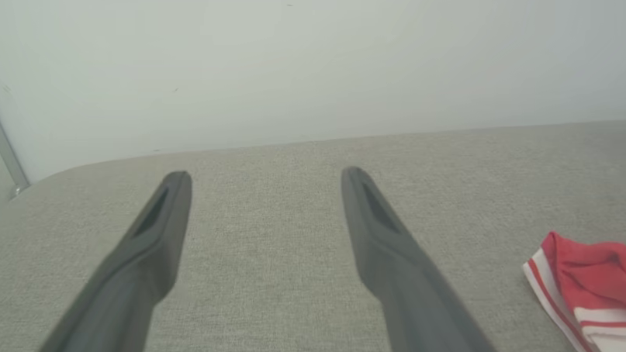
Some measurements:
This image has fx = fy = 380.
Length of the straight line joining the spot at pixel <94, 95> and the spot at pixel <81, 105>? Use metres. around 0.034 m
How far is the spot at pixel <174, 36> from me, looking through this camera? Use metres. around 0.595 m
i need the depth for the spot at pixel <228, 336>
Use metres. around 0.246 m
The spot at pixel <103, 198> or the spot at pixel <81, 105>, which one's closer? the spot at pixel <103, 198>
How far would I have to move to get from the spot at pixel <340, 249> to the spot at pixel <183, 146> in a straight line? Use metres. around 0.485 m
How far does the spot at pixel <340, 249> lie from the point of view of this shot? Use metres. around 0.307 m
